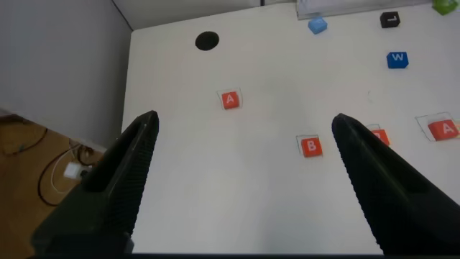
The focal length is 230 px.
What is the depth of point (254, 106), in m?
0.474
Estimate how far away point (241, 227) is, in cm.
39.1
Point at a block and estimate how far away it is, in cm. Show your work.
Position in the image: (443, 129)
Opposite edges: (442, 121), (445, 139)
Size in the image = sqrt((445 - 442)^2 + (139 - 121)^2) = 18 px
Actual size ≈ 3.1 cm
Distance from the camera = focal length * actual size / size in the image = 230 * 3.1 / 18 = 39.6 cm
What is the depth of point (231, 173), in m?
0.429
